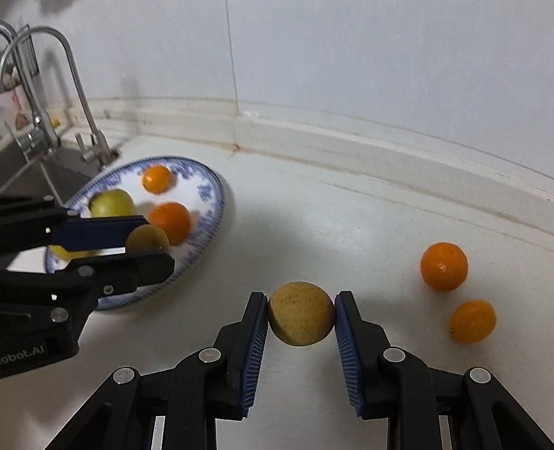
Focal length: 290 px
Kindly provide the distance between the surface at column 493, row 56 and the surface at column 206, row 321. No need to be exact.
Roughly 331 millimetres.
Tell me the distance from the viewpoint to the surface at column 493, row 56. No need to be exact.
Roughly 173 millimetres.
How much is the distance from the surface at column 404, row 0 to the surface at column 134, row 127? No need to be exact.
It comes to 444 millimetres.
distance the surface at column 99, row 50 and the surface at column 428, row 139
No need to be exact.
Approximately 531 millimetres.
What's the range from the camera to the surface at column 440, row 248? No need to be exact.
About 199 millimetres from the camera.
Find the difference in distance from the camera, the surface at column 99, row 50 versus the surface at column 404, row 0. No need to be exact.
196 millimetres behind.
